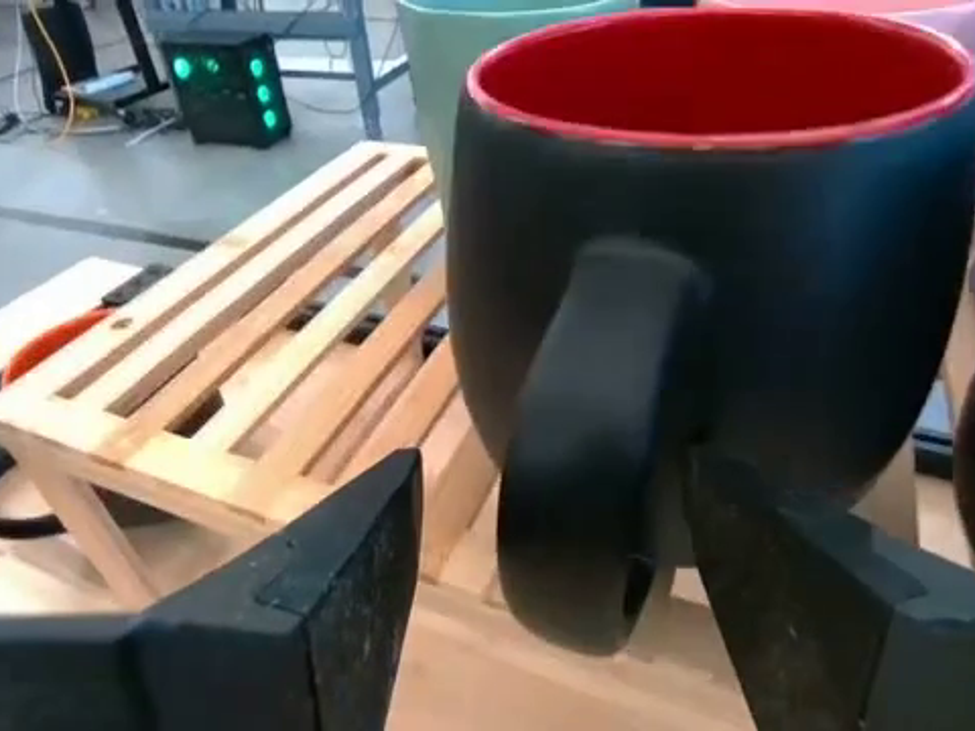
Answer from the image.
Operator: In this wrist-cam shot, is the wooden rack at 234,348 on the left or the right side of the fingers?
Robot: left
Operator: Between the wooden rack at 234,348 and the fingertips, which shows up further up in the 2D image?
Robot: the wooden rack at 234,348
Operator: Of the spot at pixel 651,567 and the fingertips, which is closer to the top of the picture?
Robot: the fingertips
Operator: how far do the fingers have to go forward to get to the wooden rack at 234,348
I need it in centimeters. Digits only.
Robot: 13.3
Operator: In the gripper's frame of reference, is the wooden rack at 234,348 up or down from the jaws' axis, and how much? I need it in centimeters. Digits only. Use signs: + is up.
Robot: -2.3
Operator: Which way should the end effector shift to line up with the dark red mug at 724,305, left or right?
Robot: right
